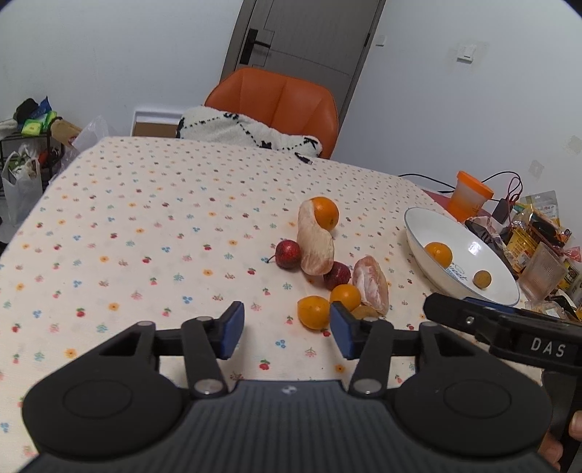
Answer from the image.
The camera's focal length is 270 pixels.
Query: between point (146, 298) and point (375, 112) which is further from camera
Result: point (375, 112)
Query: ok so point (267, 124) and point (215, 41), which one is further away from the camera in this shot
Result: point (215, 41)
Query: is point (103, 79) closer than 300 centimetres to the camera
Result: yes
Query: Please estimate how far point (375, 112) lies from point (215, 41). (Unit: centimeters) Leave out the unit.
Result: 105.9
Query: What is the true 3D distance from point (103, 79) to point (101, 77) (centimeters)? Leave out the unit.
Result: 2.3
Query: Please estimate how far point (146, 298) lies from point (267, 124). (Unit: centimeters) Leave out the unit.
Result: 88.8
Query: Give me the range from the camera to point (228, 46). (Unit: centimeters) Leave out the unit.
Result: 126.3
